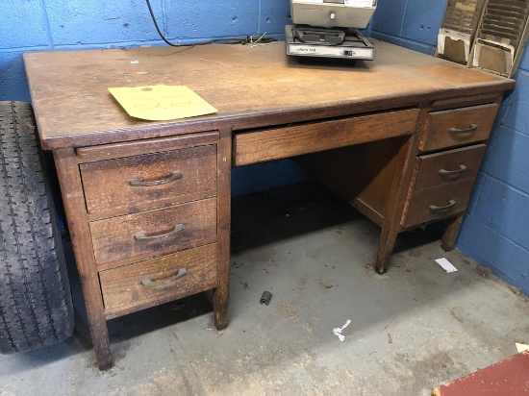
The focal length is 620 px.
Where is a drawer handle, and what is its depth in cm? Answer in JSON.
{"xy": [156, 182], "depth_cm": 165.5}
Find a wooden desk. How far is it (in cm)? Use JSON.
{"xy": [259, 118], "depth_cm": 169.7}
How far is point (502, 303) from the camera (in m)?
2.30
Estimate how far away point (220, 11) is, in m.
2.39
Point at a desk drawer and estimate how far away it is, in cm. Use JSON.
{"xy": [320, 136], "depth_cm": 184.6}
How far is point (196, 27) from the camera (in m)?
2.37
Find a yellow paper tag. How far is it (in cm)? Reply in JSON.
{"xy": [162, 102], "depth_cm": 167.7}
